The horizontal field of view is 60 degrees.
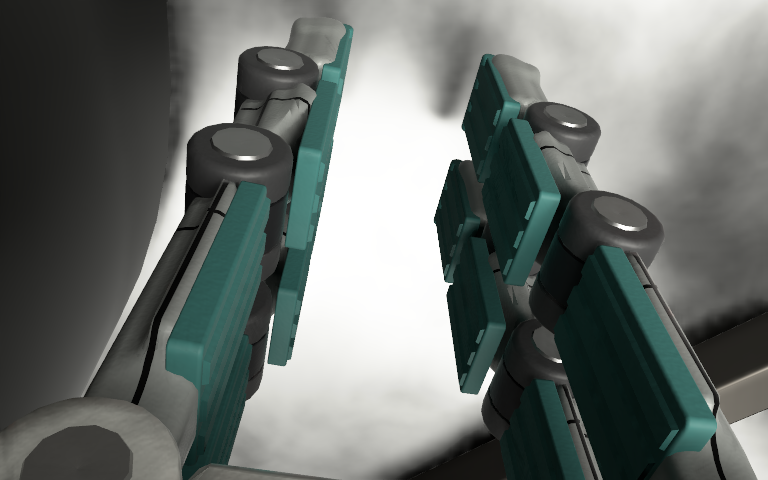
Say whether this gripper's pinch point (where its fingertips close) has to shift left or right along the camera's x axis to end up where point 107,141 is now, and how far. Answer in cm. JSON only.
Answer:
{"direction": "left", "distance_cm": 5.9}

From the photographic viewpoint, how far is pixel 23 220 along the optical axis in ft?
0.337

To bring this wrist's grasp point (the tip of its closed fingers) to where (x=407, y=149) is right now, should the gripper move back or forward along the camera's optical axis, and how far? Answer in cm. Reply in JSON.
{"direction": "forward", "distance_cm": 5.3}

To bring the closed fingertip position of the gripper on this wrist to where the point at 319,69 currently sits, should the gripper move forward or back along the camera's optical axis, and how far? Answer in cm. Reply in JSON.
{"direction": "back", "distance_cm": 2.0}

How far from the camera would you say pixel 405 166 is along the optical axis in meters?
0.204

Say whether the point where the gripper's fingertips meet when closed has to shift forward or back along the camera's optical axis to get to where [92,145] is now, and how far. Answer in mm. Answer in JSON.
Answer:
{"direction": "back", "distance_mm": 21}

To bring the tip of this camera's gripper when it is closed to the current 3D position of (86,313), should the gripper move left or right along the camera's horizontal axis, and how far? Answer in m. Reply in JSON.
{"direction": "left", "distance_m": 0.067}

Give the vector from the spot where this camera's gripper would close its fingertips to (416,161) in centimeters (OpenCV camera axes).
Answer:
(0.7, -0.9, 5.5)

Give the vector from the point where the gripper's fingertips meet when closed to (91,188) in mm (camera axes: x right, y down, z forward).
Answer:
(-60, 5, -19)

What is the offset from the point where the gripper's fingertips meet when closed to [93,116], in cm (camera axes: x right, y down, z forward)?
(-5.8, -0.8, -2.2)

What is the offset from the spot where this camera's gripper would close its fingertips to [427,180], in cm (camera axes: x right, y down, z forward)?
(1.0, -0.3, 5.9)

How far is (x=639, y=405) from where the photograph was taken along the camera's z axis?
7.8 cm

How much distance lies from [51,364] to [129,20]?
0.072 metres

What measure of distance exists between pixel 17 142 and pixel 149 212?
8.8 cm

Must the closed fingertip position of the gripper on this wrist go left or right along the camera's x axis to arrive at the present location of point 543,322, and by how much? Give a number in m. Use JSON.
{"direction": "right", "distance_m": 0.023}

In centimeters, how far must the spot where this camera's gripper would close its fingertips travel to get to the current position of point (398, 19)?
5.3

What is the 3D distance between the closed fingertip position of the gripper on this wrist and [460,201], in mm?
17

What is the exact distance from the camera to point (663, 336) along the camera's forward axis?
80 millimetres

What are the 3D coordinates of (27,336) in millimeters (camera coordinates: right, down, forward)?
(-60, 16, 111)

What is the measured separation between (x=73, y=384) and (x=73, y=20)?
8.2cm
